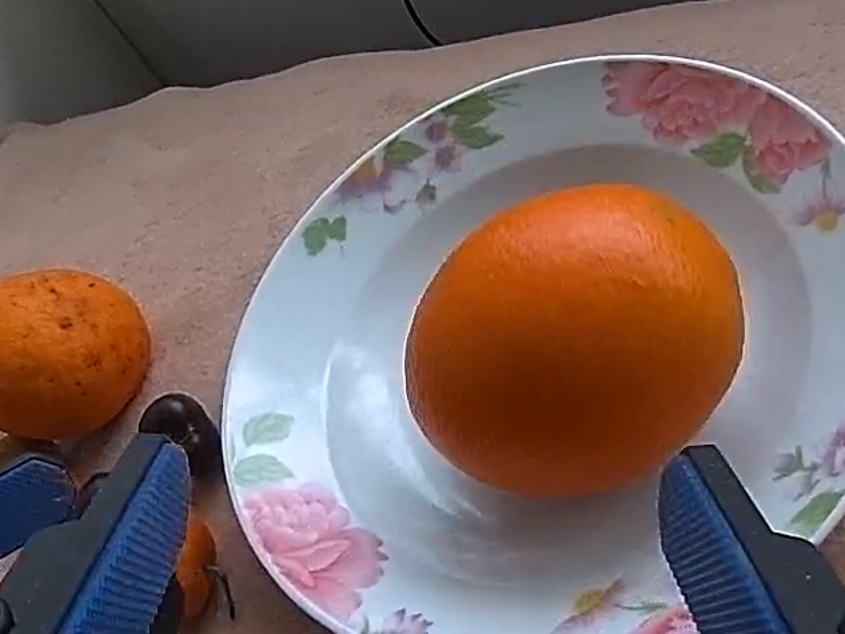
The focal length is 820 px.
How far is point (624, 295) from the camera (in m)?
0.15
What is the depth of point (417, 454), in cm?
21.4
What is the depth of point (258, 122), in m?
0.36
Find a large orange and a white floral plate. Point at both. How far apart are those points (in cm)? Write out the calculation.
Large orange: at (578, 334), depth ≈ 14.6 cm
White floral plate: at (437, 569), depth ≈ 17.8 cm
Difference across the image ≈ 6.3 cm
Depth difference = 17.8 − 14.6 = 3.2 cm
Straight-line distance = √(difference across the image² + depth difference²) = √(6.3² + 3.2²) = 7.1 cm
